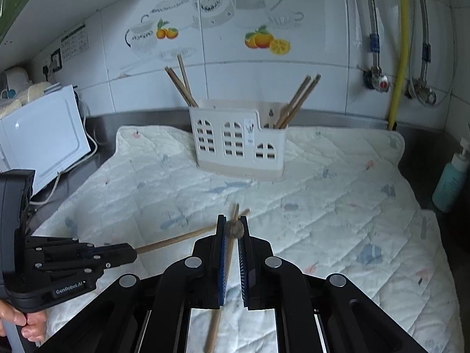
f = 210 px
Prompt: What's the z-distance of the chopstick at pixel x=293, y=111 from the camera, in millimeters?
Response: Roughly 320 mm.

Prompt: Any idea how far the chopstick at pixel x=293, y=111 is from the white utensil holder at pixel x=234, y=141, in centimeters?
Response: 12.9 cm or so.

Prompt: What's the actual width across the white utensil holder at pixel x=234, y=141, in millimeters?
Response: My estimate is 187 mm.

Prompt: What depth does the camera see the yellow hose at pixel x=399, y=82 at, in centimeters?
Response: Estimated at 32.2 cm.

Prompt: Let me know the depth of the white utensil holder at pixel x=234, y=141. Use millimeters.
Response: Its depth is about 399 mm.

